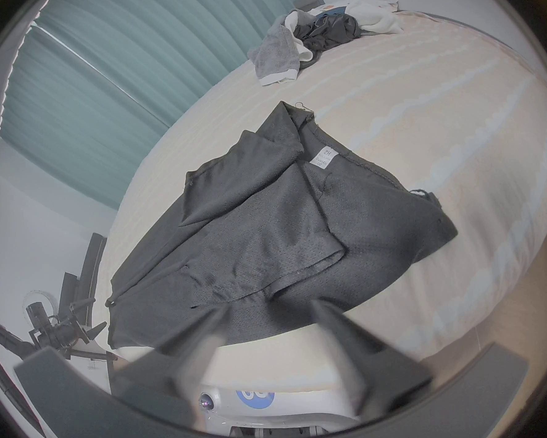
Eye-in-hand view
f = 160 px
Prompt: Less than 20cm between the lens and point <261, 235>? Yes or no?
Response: Yes.

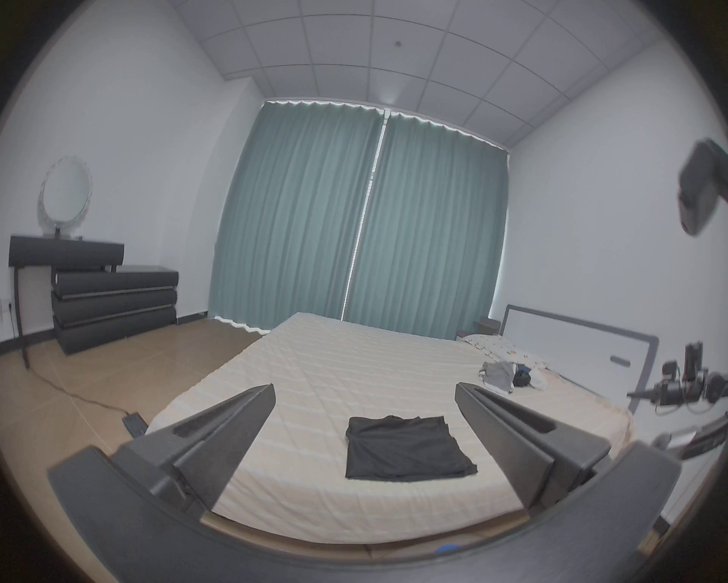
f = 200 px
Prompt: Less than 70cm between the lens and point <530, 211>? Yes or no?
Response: No.

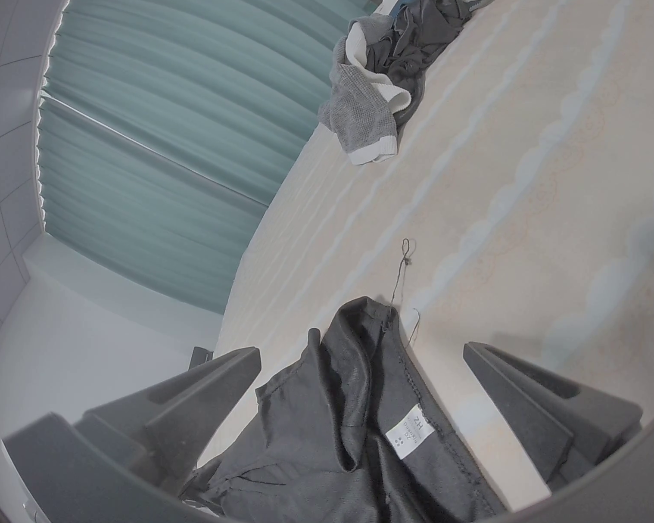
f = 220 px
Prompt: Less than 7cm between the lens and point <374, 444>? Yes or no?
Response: No.

